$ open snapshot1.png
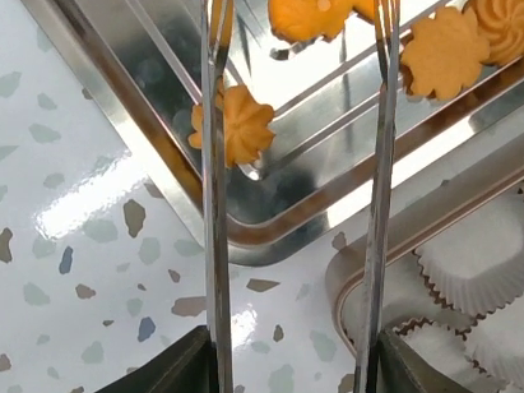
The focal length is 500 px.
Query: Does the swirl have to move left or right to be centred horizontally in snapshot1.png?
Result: left
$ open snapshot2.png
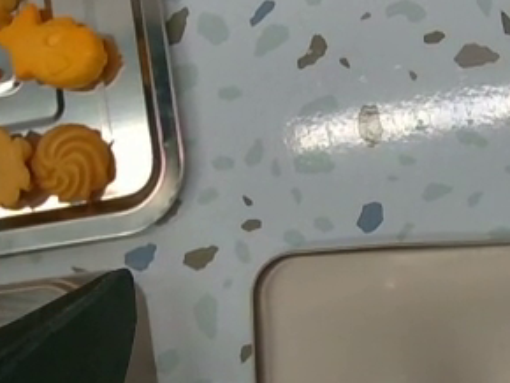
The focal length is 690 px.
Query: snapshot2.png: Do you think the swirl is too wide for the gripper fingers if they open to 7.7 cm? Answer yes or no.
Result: no
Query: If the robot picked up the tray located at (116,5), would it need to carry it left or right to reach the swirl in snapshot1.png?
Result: right
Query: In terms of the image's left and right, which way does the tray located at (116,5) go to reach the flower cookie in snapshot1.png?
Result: right
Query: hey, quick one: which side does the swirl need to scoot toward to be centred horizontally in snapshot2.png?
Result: right
